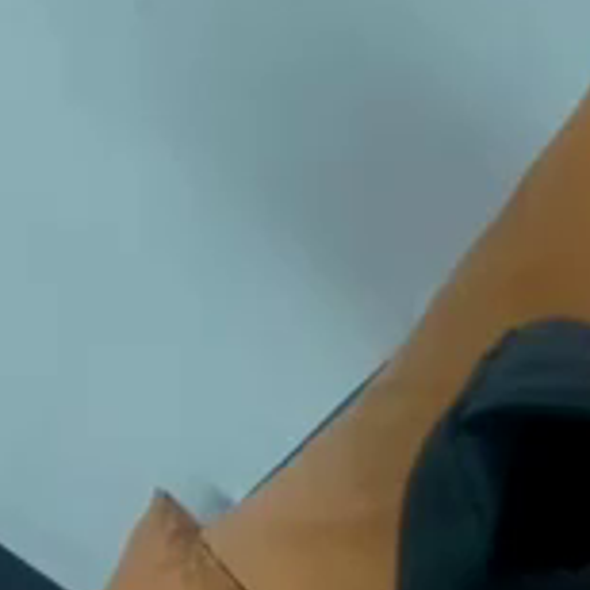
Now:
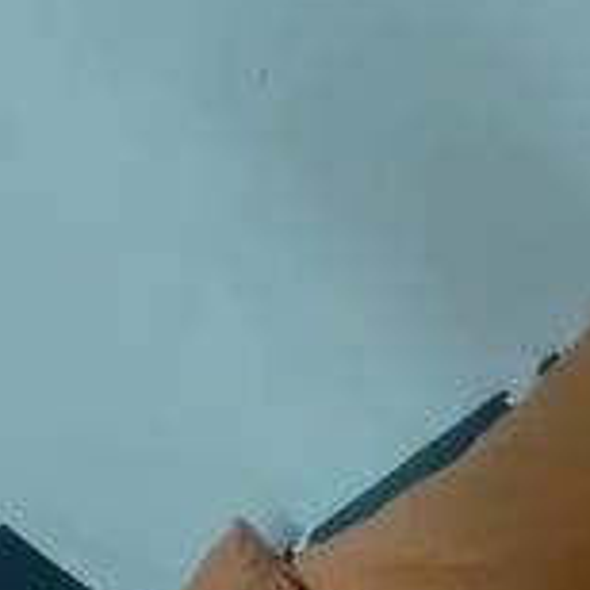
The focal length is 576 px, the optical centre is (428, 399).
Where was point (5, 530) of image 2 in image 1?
out of view
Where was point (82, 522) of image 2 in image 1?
[25, 503]
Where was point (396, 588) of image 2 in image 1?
[299, 550]
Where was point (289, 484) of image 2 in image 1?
[219, 458]
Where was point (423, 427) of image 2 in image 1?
[341, 379]
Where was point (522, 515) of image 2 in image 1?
[407, 457]
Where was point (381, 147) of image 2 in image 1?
[262, 67]
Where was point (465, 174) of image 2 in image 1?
[353, 88]
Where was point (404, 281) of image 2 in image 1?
[301, 215]
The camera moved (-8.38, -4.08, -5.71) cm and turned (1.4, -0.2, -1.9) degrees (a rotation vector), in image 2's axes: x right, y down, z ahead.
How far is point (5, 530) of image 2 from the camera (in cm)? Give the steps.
Same point in image 1: out of view, so can't triangulate
Estimated depth ≈ 99.9 cm
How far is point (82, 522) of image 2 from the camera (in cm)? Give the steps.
Same point in image 1: (25, 503)
Lens distortion: too large to triangulate
Estimated depth ≈ 92.7 cm
